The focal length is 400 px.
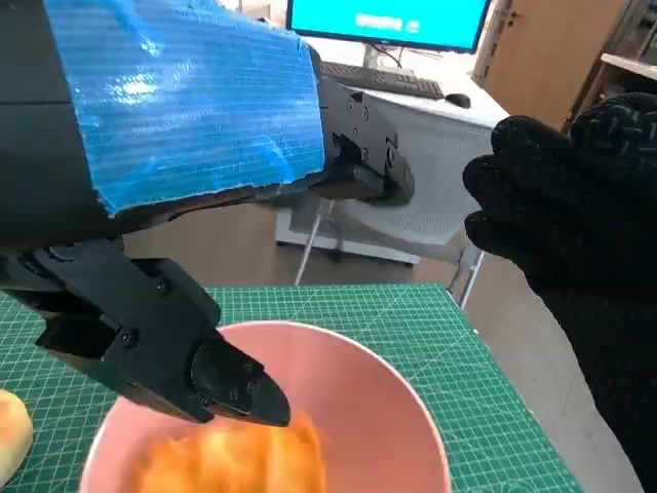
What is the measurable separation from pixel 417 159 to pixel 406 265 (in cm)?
86.4

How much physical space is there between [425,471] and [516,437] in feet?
0.567

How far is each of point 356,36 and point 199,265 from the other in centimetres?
98.2

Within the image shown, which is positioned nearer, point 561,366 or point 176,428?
point 176,428

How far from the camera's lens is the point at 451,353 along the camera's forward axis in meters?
0.437

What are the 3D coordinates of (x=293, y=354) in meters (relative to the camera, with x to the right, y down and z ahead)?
(-0.026, 0.081, 0.307)

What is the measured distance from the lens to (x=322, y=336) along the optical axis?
30.4cm

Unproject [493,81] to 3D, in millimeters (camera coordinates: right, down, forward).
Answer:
(1463, -1474, 3524)

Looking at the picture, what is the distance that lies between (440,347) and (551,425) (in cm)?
105.4

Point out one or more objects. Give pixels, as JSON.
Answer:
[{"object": "golden bread", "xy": [231, 460]}]

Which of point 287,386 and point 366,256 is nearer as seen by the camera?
point 287,386

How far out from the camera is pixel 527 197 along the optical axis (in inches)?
5.42

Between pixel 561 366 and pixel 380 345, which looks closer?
pixel 380 345

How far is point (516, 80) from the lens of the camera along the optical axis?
3243 mm

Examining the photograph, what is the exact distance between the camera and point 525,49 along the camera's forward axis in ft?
10.207

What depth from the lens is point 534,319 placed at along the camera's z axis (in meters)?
1.630

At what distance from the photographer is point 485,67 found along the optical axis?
360.3 cm

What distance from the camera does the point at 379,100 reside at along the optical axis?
960 millimetres
